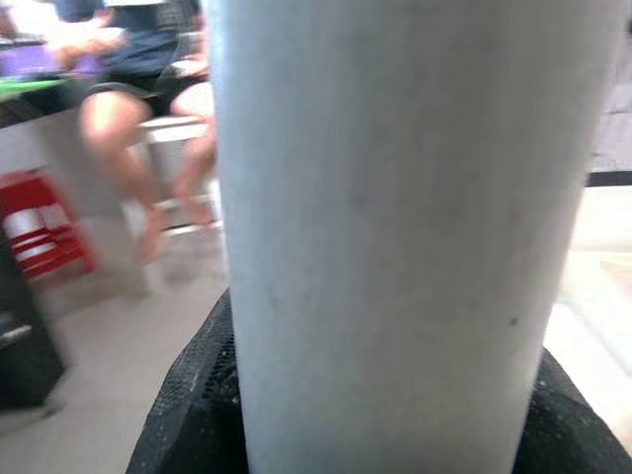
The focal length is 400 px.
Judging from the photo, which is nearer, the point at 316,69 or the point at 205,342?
the point at 316,69

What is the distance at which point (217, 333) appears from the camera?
0.07 m

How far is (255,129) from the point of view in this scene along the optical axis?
1.94 inches

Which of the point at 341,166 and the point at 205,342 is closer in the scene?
the point at 341,166

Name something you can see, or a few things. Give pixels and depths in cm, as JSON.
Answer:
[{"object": "leg", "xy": [395, 217], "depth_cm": 4.7}]

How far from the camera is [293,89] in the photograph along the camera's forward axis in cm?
4.5

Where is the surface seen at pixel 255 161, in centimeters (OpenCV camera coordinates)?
(-0.7, -0.9, 5.1)

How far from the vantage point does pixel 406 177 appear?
0.04 metres

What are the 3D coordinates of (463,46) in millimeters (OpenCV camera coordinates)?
(15, -19, 41)

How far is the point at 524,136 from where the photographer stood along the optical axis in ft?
0.15

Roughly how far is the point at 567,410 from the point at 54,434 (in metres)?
1.06

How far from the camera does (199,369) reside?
0.205 feet

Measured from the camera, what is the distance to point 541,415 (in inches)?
2.38

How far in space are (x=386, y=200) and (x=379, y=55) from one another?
16 millimetres

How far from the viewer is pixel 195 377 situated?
0.06 metres

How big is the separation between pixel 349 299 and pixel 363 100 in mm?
25
